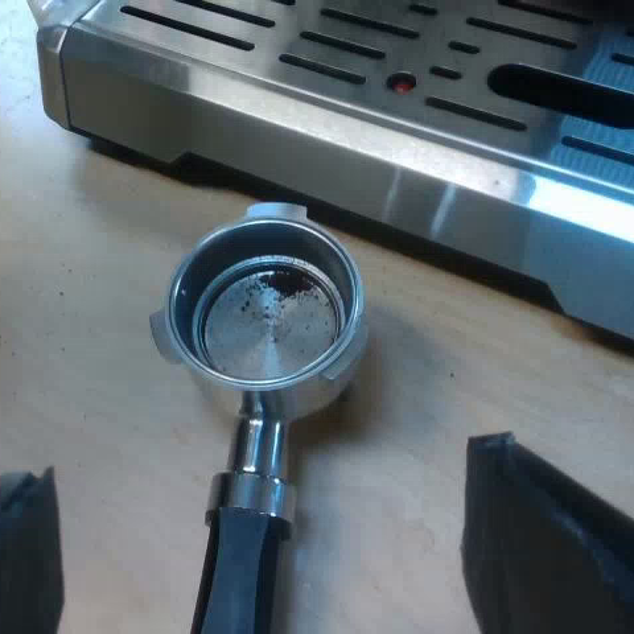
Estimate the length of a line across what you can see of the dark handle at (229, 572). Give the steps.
Physical size ≈ 2.0 cm
Edges: (203, 569), (275, 579)
Apparent size = sqrt((275 - 203)^2 + (579 - 569)^2) = 73 px
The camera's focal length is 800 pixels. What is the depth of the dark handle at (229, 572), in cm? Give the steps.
Depth = focal length * physical size / apparent size = 800 * 2.0 / 73 = 21.9 cm
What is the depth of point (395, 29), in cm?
31.3
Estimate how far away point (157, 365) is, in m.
0.306
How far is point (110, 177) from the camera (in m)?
0.367
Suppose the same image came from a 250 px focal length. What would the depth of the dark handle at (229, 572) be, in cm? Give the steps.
Depth = focal length * physical size / apparent size = 250 * 2.0 / 73 = 6.8 cm
